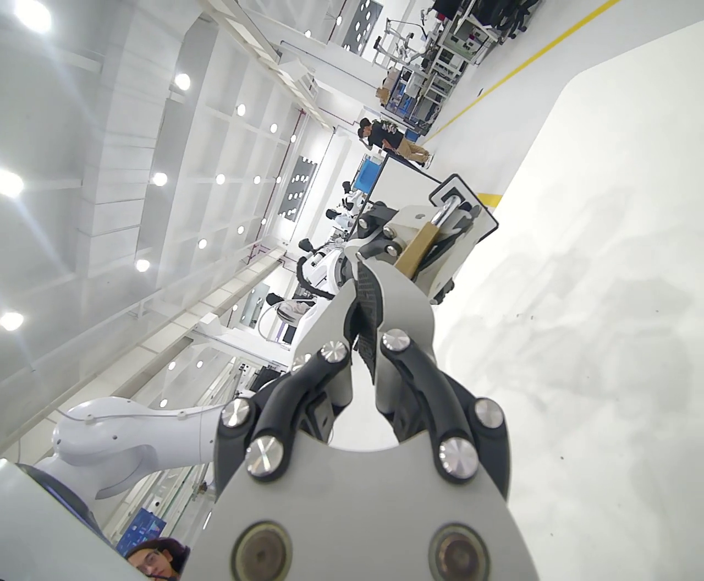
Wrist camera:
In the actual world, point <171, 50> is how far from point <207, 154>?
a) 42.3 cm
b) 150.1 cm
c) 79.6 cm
b
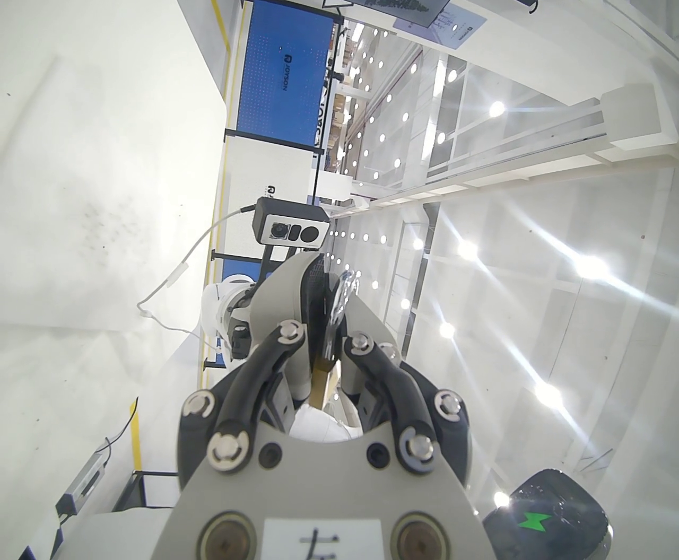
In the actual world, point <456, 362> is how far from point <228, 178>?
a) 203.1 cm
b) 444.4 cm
b
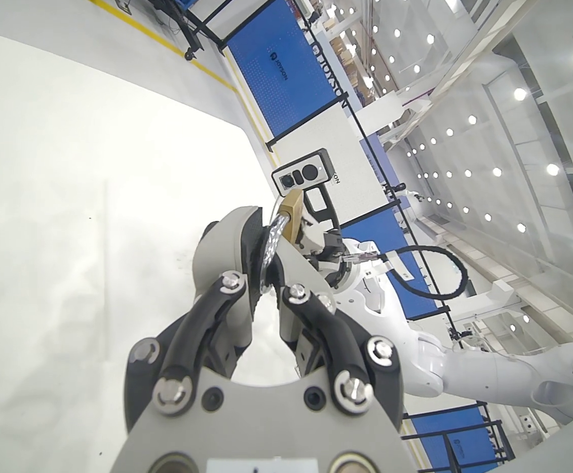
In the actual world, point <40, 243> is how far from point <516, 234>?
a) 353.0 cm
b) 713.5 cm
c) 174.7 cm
b
